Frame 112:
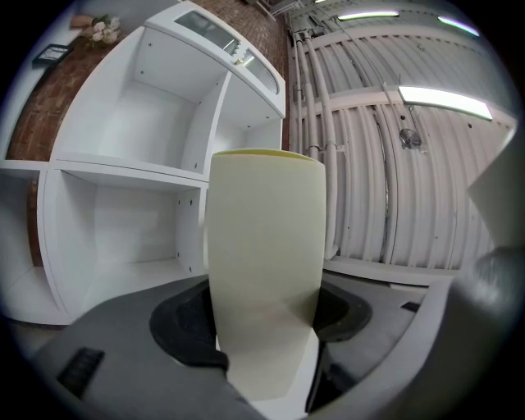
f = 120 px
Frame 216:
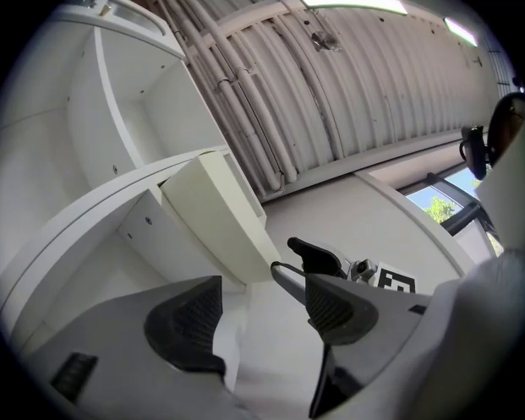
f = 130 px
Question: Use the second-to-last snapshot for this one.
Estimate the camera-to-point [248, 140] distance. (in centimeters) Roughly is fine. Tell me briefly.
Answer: 65 cm or so.

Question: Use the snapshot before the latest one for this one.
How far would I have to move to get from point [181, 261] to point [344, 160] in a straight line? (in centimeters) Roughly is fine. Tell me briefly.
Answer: Just about 167 cm.

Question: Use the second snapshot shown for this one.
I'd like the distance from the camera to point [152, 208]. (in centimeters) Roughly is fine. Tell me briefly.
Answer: Close to 16 cm.

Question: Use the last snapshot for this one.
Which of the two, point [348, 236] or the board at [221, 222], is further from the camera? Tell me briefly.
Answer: Point [348, 236] sits farther back.

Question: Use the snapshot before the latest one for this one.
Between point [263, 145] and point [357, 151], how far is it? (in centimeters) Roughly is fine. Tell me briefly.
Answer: It comes to 125 cm.

